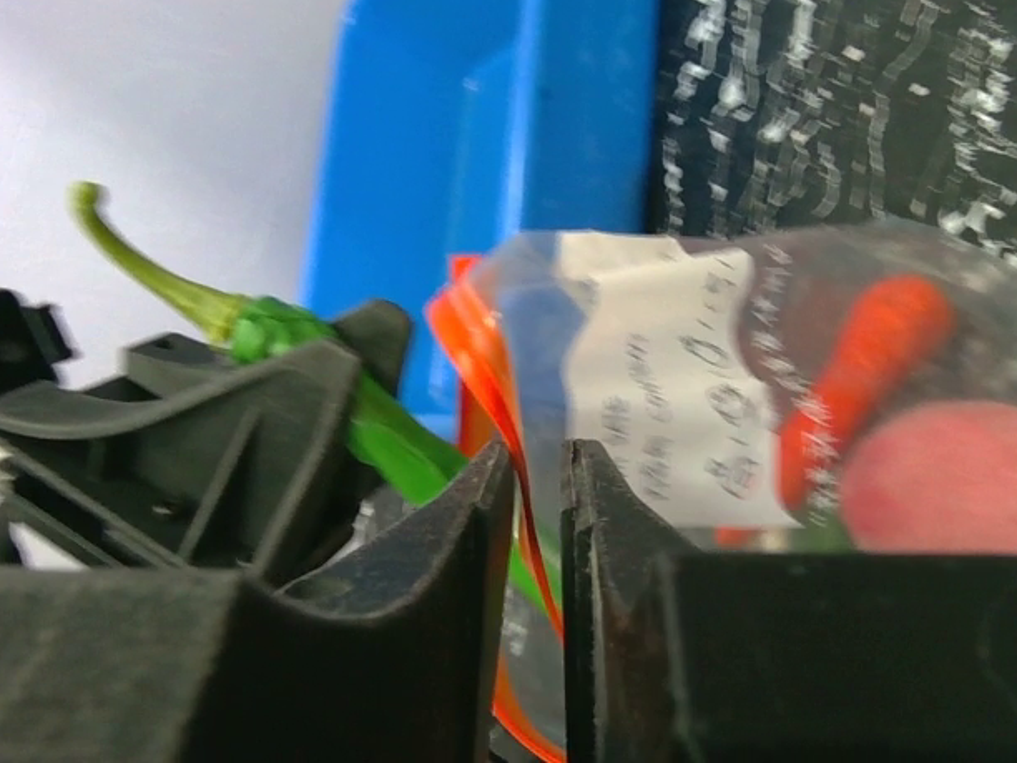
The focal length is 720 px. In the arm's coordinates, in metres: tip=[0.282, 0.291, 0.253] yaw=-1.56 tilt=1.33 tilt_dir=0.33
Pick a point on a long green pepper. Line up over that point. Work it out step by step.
Long green pepper: pixel (260, 326)
Where the gripper would land: (991, 515)
Gap right in the picture: about -0.072 m
Gap up in the picture: about 0.041 m
Picture right, in the arm's axes = (cos(yaw), sin(yaw)) = (cos(-1.56), sin(-1.56)) = (0.011, -1.000)
Picture up, in the arm's axes = (-sin(yaw), cos(yaw)) = (1.000, 0.011)
Move = gap right * picture right + gap up * picture up = -0.072 * (0.011, -1.000) + 0.041 * (1.000, 0.011) = (0.040, 0.072) m
Goal = tip + move = (0.282, 0.291) + (0.040, 0.072) = (0.322, 0.363) m
Distance to move = sqrt(0.040^2 + 0.072^2) = 0.082 m
Lined up already (within 0.02 m)? 0.082 >= 0.02, so no
